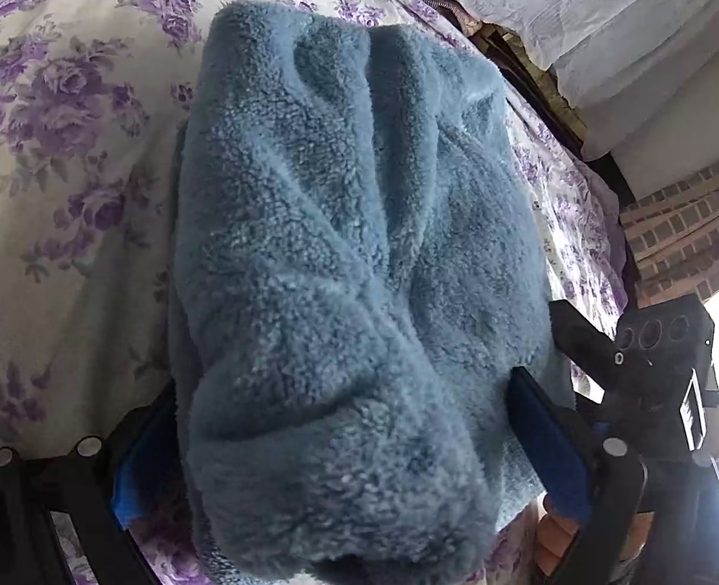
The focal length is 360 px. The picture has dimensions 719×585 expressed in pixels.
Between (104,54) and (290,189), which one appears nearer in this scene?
(290,189)

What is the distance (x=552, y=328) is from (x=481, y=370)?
5.3cm

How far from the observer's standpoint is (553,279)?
1.213ft

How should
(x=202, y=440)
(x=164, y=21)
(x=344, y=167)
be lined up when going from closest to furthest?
(x=202, y=440) < (x=344, y=167) < (x=164, y=21)

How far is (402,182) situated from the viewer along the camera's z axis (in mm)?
93

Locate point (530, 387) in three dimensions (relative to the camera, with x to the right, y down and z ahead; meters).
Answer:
(0.050, 0.029, 0.095)

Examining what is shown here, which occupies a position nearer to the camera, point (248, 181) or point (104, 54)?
point (248, 181)

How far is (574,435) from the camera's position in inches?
2.86

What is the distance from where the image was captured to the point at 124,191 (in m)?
0.096

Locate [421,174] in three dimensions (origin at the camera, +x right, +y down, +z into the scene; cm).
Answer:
(1.7, -3.2, 9.5)

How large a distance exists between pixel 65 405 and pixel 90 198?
0.061 metres

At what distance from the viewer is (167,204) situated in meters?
0.111

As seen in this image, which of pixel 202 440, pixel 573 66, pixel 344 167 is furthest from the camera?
pixel 573 66

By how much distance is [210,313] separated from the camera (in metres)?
0.061

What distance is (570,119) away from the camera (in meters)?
0.695

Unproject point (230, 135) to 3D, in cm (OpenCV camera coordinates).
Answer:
(-2.7, -3.3, 6.7)

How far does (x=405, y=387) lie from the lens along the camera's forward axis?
6.2cm

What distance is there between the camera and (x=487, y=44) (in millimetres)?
541

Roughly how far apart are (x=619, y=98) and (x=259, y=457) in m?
1.048

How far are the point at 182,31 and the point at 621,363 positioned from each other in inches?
10.19

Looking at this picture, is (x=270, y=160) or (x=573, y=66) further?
(x=573, y=66)

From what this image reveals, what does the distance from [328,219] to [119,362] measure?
0.070 metres

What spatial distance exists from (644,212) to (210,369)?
1.031 meters
